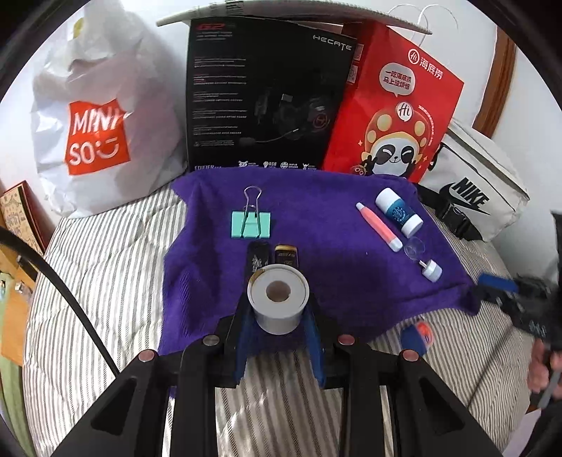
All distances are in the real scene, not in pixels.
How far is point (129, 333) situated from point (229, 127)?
0.864 feet

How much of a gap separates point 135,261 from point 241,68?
251 mm

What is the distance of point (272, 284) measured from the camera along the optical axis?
0.345ft

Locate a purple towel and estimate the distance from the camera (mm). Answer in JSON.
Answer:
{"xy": [316, 218], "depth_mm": 268}

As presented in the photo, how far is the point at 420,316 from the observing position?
0.656 feet

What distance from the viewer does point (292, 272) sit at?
0.108 m

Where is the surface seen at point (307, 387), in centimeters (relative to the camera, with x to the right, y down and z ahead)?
(2.4, 11.7, 14.7)

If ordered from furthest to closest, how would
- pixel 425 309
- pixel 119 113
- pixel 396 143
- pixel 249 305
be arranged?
pixel 396 143, pixel 425 309, pixel 119 113, pixel 249 305

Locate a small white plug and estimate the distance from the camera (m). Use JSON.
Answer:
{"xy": [431, 270], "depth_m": 0.219}

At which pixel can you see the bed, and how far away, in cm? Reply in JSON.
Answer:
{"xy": [105, 280], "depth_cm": 17.2}

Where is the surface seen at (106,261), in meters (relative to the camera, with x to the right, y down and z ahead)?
(-0.193, 0.020, 0.187)

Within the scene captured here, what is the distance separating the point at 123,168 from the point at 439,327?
0.413m

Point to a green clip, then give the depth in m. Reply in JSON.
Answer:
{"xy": [251, 223], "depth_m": 0.227}

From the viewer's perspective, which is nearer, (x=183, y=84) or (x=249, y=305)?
(x=249, y=305)

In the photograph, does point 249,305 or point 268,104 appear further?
point 268,104

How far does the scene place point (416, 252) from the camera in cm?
25.8

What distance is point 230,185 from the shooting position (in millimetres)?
255

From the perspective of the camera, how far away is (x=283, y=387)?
145 mm

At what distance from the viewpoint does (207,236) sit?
0.209 m

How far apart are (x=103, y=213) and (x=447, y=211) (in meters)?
0.585

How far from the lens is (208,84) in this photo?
0.640ft

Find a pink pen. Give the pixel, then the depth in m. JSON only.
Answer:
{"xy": [379, 227], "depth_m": 0.265}
